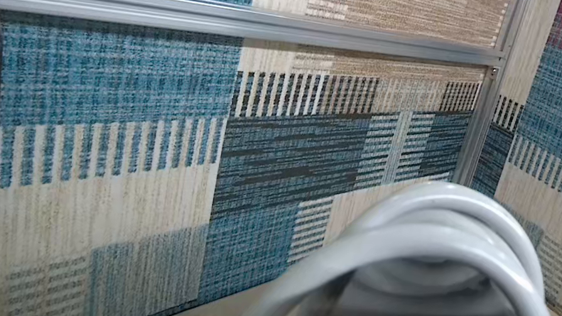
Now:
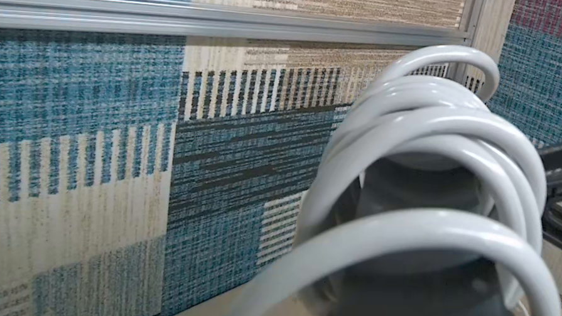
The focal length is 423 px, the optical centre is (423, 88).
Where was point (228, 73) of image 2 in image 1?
[278, 75]
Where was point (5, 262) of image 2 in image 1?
[70, 234]
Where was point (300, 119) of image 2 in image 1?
[338, 125]
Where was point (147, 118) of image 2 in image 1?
[203, 112]
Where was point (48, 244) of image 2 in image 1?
[107, 221]
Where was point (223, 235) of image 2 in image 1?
[259, 230]
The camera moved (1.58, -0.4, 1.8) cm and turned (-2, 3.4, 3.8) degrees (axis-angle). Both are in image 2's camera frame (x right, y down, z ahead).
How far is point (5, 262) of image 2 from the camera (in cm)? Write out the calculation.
Same point in image 1: (70, 234)
Lens distortion: small, but non-square pixels can throw off triangulation
Depth by eye ≈ 39.9 cm
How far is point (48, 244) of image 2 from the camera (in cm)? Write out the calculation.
Same point in image 1: (107, 221)
Lens distortion: small, but non-square pixels can throw off triangulation
Depth by eye ≈ 42.3 cm
